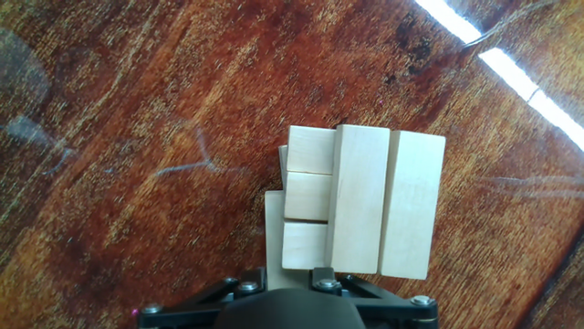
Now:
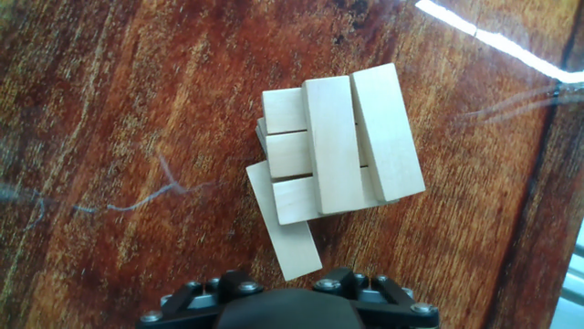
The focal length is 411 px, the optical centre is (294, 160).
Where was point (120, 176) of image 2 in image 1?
[132, 157]
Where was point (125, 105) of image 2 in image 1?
[157, 87]
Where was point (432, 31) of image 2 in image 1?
[489, 97]
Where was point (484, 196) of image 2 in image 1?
[495, 282]
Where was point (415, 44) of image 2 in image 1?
[468, 106]
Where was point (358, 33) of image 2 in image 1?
[411, 78]
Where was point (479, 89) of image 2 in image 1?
[522, 170]
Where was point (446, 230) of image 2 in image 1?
[445, 306]
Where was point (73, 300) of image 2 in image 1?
[52, 265]
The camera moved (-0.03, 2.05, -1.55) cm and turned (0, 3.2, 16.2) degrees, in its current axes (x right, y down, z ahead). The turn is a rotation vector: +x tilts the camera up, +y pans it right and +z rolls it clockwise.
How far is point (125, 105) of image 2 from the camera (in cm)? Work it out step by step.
Match in image 1: (157, 87)
Lens distortion: small
Without the rotation = (157, 87) rotated by (0, -3.2, -16.2) degrees = (116, 131)
Parallax in y = 131 - 105 = 26 px
Pixels from centre = 131 - 160 = -29 px
Depth = (focal length · move down - pixels from centre · move ahead) / parallax = (411 · 2.05 - (-29) · (-1.55)) / 26 = (842.55 - 44.95) / 26 = 797.6 / 26 = 30.7 cm
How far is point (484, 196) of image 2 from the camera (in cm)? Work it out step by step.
Match in image 1: (495, 282)
Lens distortion: small
Without the rotation = (495, 282) rotated by (0, -3.2, -16.2) degrees = (493, 223)
Parallax in y = 223 - 196 = 27 px
Pixels from centre = 223 - 160 = 63 px
Depth = (focal length · move down - pixels from centre · move ahead) / parallax = (411 · 2.05 - 63 · (-1.55)) / 27 = (842.55 - (-97.65)) / 27 = 940.2 / 27 = 34.8 cm
